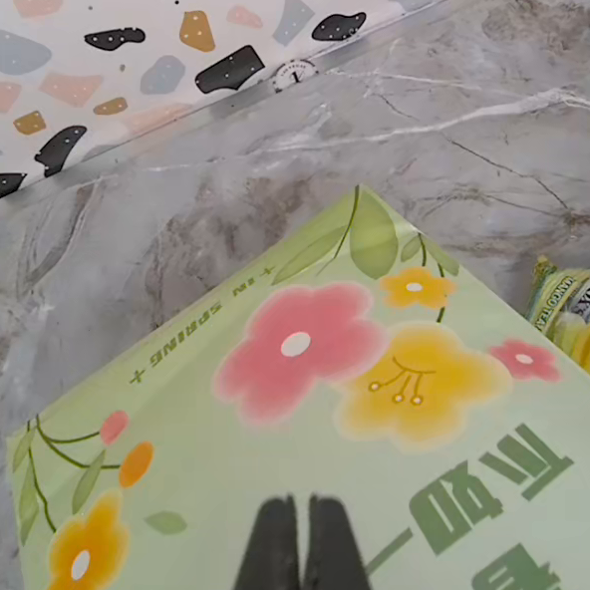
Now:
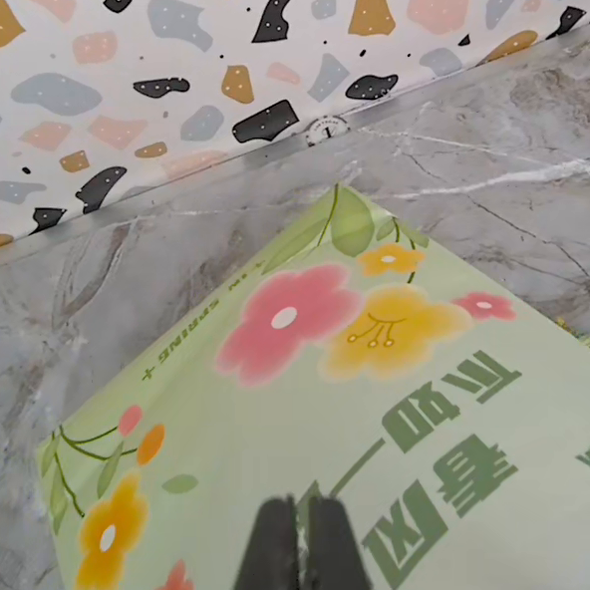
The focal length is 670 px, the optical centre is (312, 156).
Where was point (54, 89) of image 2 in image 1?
out of view
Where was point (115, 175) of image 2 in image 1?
[74, 135]
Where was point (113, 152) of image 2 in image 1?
[70, 111]
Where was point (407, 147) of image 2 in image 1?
[377, 86]
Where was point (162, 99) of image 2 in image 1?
[117, 51]
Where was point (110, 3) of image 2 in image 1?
out of view
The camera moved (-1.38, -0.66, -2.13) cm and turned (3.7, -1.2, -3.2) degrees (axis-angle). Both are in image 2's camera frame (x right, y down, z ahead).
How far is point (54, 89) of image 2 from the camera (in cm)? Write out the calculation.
Same point in image 1: out of view, so can't triangulate
Estimated depth ≈ 49.4 cm
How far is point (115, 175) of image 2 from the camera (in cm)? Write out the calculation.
Same point in image 1: (74, 135)
Lens distortion: small
With the camera's turn undone = (74, 135) rotated by (-3.7, 1.2, 3.2) degrees = (90, 165)
Parallax in x = 90 - 115 = -25 px
Pixels from centre = 90 - 312 = -222 px
Depth = (focal length · move right - pixels from centre · move ahead) / parallax = (670 · (-1.38) - (-222) · (-2.13)) / (-25) = (-924.6 - 472.86) / (-25) = -1397.46 / (-25) = 55.9 cm
